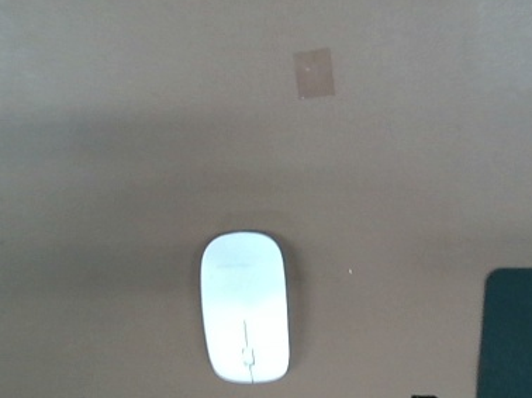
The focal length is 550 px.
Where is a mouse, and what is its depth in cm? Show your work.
Location: (244, 308)
Edges: (240, 232), (249, 383)
Apparent span = √((249 − 240)² + (383 − 232)²) = 151 px
Physical span ≈ 11.0 cm
Depth = focal length × physical span ÷ apparent span = 550 × 11.0 ÷ 151 = 40.1 cm
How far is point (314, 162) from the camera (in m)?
0.365
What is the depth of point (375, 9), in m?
0.340
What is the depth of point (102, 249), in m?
0.386
